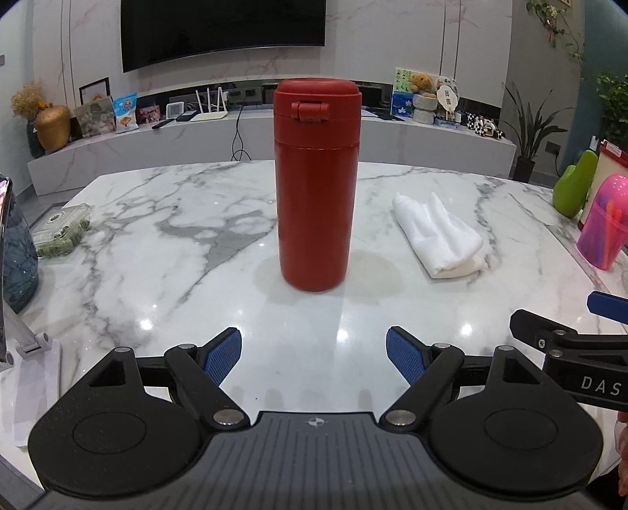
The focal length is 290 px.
Prompt: With depth measured from the camera, does `depth(the small red bottle near (317, 112)) > depth(the small green bottle near (563, 195))` hold?
Response: no

Prompt: If the small red bottle near (317, 112) is going to bump into the small green bottle near (563, 195) by moving sideways, it has to move which way in the picture, right or left?
Response: right

Prompt: Suppose a light puff of air blows the small green bottle near (563, 195) slightly toward the camera's right. Do the small green bottle near (563, 195) and the small red bottle near (317, 112) end up further apart or closer together?
Response: further apart

Prompt: Suppose the small red bottle near (317, 112) and the small green bottle near (563, 195) were shifted, keeping their distances from the camera, so it looked straight through both. Which would be in front, the small green bottle near (563, 195) or the small red bottle near (317, 112)?
Response: the small red bottle

